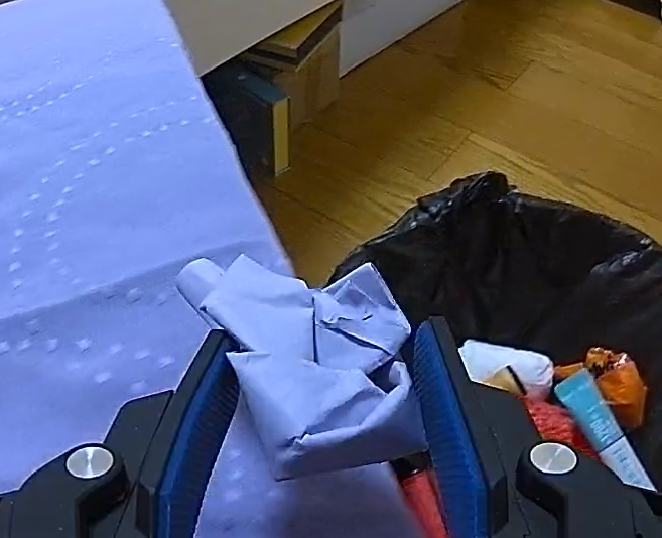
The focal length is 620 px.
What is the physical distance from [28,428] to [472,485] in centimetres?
12.9

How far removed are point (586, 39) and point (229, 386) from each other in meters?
1.712

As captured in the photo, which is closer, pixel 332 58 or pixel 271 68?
pixel 271 68

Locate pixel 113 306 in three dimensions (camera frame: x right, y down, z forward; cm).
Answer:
(-6.7, 1.3, 18.2)

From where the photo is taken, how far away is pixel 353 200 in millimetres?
1076

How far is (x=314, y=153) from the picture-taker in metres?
1.152

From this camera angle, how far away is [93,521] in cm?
7.1

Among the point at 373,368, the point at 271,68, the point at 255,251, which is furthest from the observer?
the point at 271,68

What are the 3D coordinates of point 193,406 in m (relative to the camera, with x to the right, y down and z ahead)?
(-0.021, 0.022, 0.093)

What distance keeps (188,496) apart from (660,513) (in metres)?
0.067

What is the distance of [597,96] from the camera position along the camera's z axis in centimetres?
134.0

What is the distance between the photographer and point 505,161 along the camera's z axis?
3.826 ft

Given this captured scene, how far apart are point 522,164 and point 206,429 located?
3.809 ft

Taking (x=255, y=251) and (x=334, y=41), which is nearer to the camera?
(x=255, y=251)

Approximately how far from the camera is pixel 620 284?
391 millimetres

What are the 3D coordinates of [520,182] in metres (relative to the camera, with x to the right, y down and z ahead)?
(0.361, -0.158, 1.131)

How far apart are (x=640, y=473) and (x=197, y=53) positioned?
0.792 metres

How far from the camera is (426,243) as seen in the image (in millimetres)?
386

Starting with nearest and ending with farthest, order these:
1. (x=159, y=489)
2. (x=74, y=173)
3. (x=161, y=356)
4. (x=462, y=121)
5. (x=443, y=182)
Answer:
(x=159, y=489), (x=161, y=356), (x=74, y=173), (x=443, y=182), (x=462, y=121)

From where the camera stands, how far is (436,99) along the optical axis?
1.288 m

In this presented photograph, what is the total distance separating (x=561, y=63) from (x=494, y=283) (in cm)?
122.6

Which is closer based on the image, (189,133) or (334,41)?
(189,133)

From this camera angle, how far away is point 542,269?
1.376ft
